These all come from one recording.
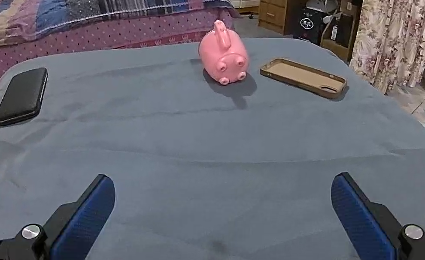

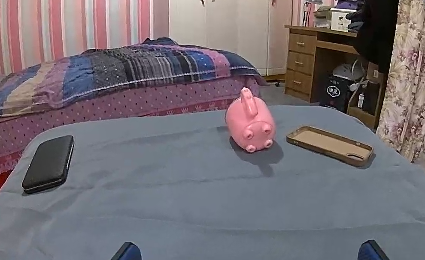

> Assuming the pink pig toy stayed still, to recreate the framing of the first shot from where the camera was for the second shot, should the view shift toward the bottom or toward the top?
Toward the bottom.
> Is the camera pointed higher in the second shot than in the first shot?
Yes.
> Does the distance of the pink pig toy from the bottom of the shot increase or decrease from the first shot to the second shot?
Decrease.
